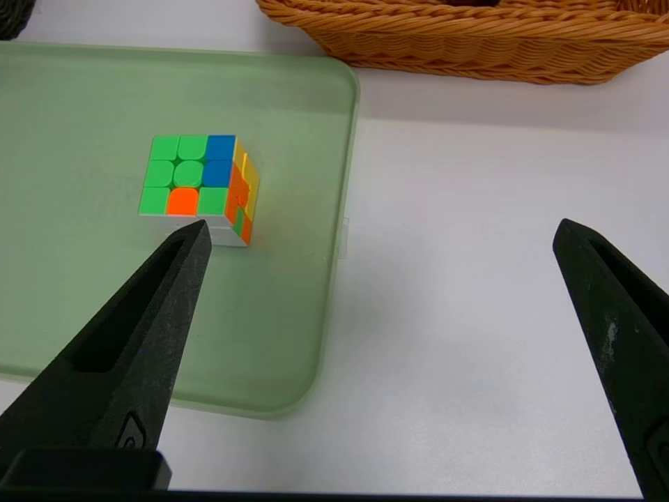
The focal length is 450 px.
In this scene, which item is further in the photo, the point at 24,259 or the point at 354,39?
the point at 24,259

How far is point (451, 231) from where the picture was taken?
315 millimetres

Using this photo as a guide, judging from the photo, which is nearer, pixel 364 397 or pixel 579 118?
pixel 364 397

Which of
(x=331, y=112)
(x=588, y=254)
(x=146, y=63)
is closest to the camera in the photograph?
(x=588, y=254)

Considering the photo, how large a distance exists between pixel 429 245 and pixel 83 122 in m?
0.296

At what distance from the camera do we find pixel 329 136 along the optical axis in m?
0.347

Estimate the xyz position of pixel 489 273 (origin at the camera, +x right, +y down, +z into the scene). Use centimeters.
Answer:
(10.4, 1.5, 30.3)

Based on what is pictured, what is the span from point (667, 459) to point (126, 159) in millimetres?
376

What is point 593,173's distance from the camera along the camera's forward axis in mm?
319

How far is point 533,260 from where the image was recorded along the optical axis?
303 mm

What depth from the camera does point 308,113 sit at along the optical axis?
0.355 meters

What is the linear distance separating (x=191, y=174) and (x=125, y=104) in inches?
5.78

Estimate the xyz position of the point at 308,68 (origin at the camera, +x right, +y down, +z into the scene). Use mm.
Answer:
(-21, -147, 364)

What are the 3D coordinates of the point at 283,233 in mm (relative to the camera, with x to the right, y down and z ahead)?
(-37, -12, 325)

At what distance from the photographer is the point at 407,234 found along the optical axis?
31.7cm

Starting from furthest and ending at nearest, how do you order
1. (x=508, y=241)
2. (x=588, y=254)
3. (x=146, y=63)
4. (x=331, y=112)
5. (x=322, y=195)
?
(x=146, y=63) > (x=331, y=112) > (x=322, y=195) > (x=508, y=241) > (x=588, y=254)

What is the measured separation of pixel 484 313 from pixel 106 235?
0.277 meters

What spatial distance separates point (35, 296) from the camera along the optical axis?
1.074 ft

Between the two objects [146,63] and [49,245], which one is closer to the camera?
[49,245]

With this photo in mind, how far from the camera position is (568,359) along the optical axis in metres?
0.280

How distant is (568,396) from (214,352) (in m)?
0.227

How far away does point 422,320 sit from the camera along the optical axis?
0.297 m

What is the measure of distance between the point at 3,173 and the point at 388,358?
0.336m
